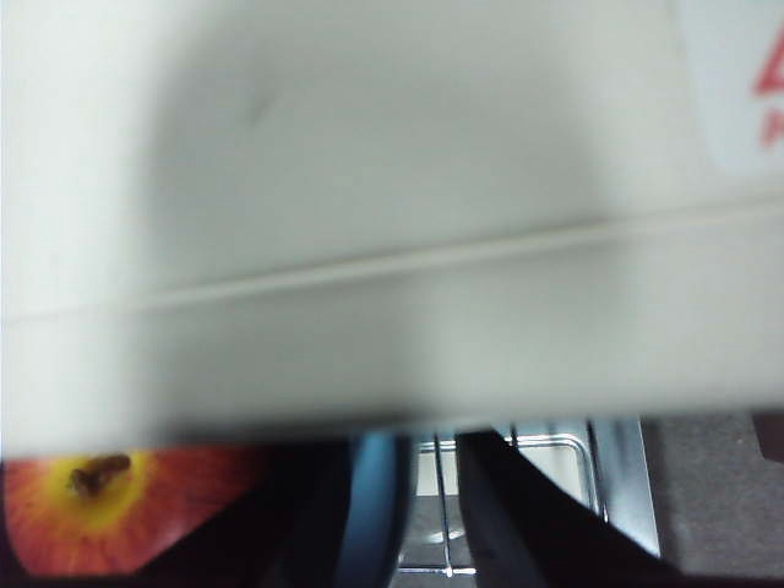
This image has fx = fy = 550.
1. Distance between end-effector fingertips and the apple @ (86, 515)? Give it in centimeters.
around 6.6 centimeters
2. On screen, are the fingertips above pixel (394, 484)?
yes
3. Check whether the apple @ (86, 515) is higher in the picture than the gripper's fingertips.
no
